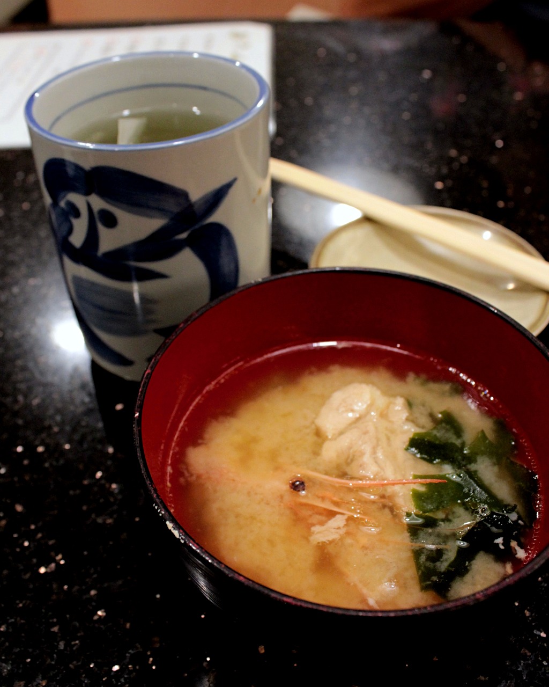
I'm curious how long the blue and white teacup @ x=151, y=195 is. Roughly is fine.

10 cm

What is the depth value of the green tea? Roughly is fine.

29 cm

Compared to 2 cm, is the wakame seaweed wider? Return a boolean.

true

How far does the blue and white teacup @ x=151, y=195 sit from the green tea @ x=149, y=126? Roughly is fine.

5 cm

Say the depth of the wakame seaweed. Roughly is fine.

25 cm

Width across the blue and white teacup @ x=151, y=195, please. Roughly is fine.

7 cm

